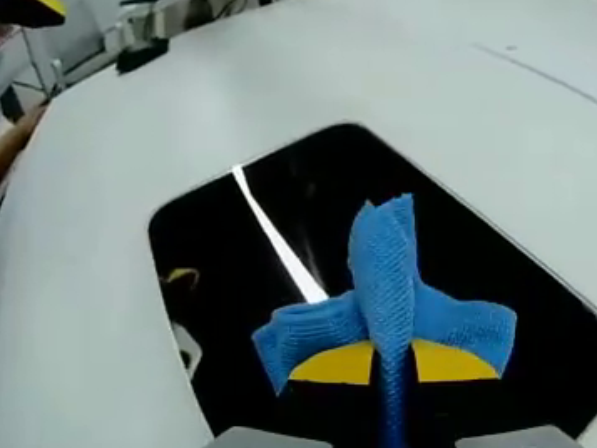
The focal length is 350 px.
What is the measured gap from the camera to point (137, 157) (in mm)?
284

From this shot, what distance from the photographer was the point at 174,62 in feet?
1.51

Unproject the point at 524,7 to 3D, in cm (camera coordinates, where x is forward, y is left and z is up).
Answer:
(42.7, -37.0, 37.2)

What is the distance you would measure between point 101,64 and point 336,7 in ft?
8.15

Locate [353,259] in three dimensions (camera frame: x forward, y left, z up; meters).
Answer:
(0.130, -0.020, -0.013)

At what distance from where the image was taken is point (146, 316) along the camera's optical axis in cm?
17.1

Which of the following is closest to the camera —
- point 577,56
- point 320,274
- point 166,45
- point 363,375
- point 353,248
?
point 363,375

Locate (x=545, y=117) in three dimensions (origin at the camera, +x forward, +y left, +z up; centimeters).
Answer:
(21.1, -18.5, 7.9)

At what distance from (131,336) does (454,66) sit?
33.9 cm

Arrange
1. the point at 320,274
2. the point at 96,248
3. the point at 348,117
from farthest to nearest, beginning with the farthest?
the point at 348,117, the point at 96,248, the point at 320,274

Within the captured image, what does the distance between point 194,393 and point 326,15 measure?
529 millimetres

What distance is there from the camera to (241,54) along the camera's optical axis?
41.3 centimetres

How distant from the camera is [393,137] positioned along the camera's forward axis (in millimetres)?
227

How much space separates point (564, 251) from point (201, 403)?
182 millimetres

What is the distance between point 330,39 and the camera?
0.39 metres

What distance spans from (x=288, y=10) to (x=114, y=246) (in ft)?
1.73

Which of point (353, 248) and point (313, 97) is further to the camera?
point (313, 97)

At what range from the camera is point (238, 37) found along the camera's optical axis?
0.48 meters

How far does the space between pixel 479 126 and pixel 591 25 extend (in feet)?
1.41

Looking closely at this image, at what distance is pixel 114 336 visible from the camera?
0.17m

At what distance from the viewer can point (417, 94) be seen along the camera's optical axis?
0.26 meters

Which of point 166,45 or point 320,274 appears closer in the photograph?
point 320,274

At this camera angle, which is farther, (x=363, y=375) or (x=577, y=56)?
(x=577, y=56)
